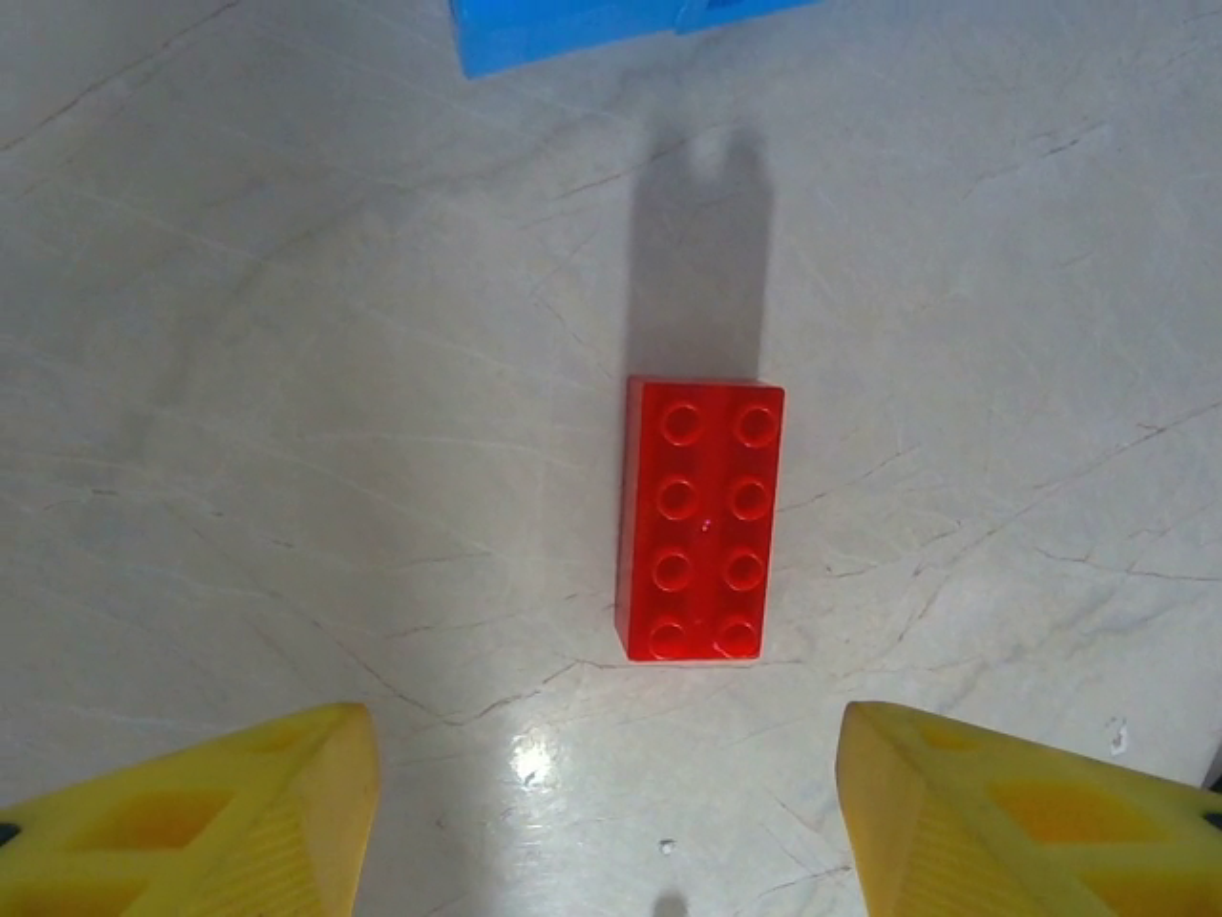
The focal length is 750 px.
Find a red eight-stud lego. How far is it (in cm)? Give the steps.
Position in the image: (699, 518)
Endpoints: (693, 660), (706, 380)
Size in the image = √((706 - 693)² + (660 - 380)²) = 280 px
True size ≈ 6.3 cm
Distance = focal length · true size / size in the image = 750 · 6.3 / 280 = 16.9 cm
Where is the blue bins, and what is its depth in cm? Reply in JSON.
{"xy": [573, 29], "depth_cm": 12.6}
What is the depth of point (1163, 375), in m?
0.20
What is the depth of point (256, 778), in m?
0.07
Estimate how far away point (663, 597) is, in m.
0.17
